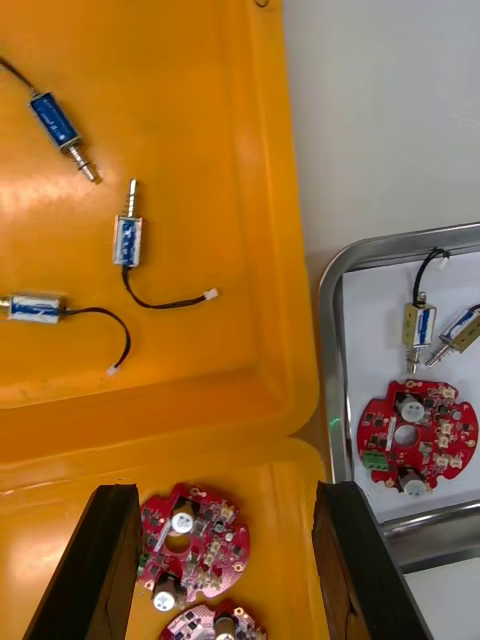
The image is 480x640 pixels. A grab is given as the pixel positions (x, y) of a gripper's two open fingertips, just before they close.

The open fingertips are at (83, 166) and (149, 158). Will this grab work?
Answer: No

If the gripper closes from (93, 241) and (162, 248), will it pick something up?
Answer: Yes

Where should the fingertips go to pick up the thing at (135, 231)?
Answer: [[96, 247], [160, 246]]

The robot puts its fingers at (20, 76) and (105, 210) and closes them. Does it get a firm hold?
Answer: Yes

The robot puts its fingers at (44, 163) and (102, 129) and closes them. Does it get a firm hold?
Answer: Yes

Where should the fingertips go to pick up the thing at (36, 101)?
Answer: [[45, 159], [96, 125]]

